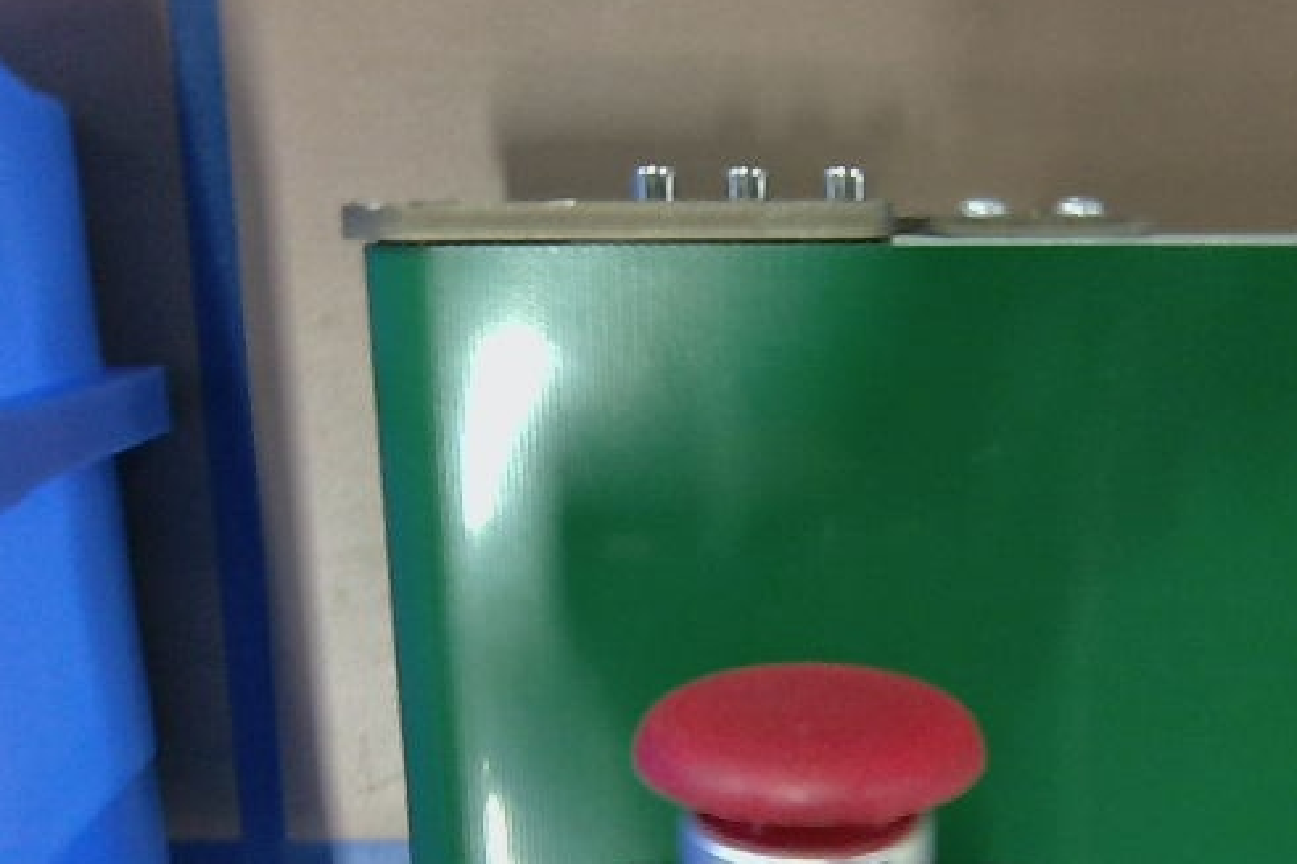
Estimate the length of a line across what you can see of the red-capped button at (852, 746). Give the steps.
Physical span ~ 4.2 cm
Edges: (635, 746), (983, 746)
Span in pixels = 983 - 635 = 348 px
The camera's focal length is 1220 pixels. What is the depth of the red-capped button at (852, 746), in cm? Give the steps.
Distance = focal length * physical span / span in pixels = 1220 * 4.2 / 348 = 14.7 cm
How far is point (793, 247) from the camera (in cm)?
18.2
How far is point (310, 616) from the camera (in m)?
0.27
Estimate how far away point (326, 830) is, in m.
0.28
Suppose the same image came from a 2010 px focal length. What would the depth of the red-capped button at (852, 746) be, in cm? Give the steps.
Distance = focal length * physical span / span in pixels = 2010 * 4.2 / 348 = 24.3 cm
